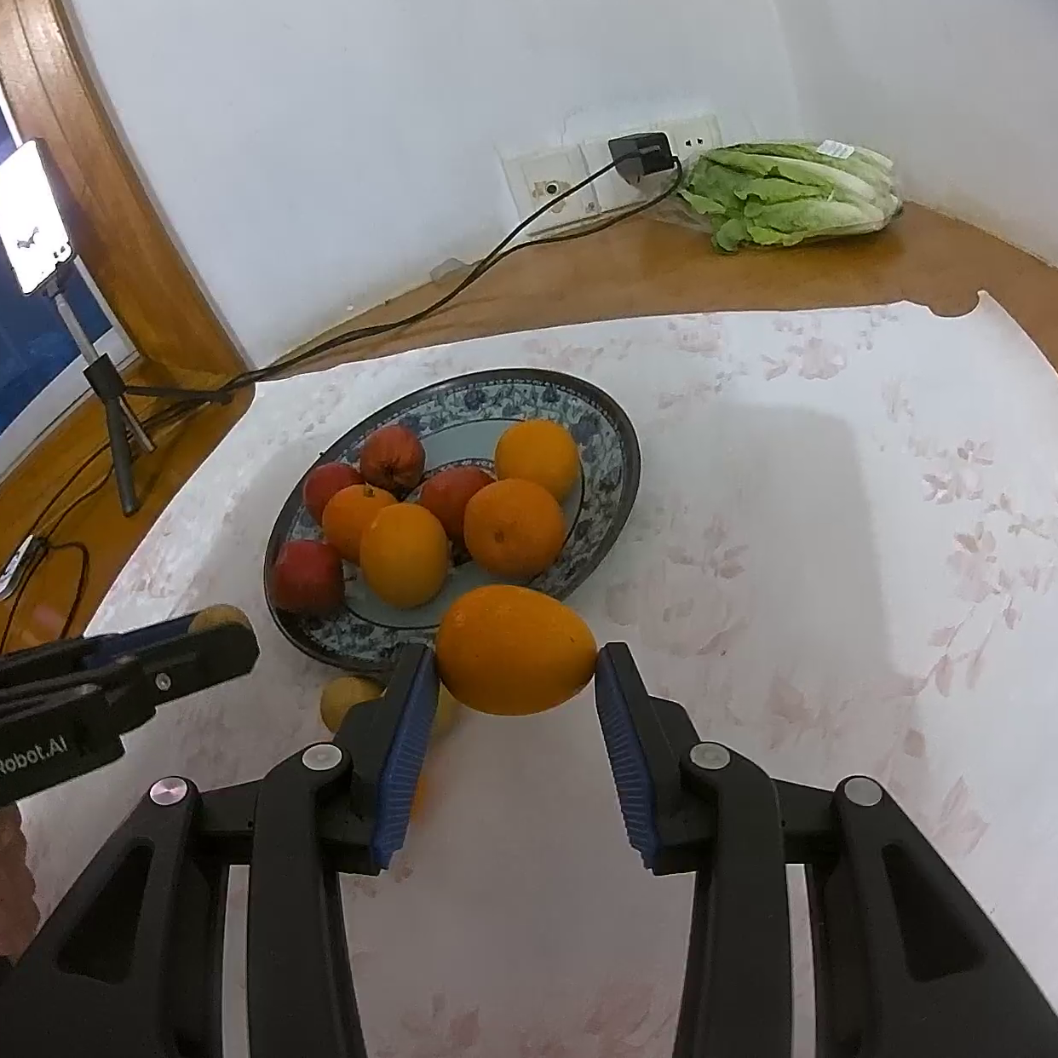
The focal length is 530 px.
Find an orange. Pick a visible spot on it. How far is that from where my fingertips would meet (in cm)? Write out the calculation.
Where the fingertips would meet: pixel (521, 669), depth ≈ 12.9 cm
Orange: pixel (516, 652), depth ≈ 11.2 cm
Ahead = object depth - fingertip depth = 11.2 - 12.9 = -1.7 cm
Right of the fingertips ≈ -0.1 cm
Down from the fingertips ≈ -0.9 cm
Total distance = √(ahead² + right² + down²) = √((-1.7)² + (-0.1)² + (-0.9)²) = 1.9 cm
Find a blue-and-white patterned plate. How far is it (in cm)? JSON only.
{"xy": [459, 417], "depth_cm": 27.8}
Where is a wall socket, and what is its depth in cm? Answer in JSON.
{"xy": [540, 175], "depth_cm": 46.2}
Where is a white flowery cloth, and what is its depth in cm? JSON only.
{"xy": [885, 555], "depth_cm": 15.3}
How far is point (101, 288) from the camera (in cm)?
37.4
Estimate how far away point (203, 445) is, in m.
0.42
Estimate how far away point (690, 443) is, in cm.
22.2
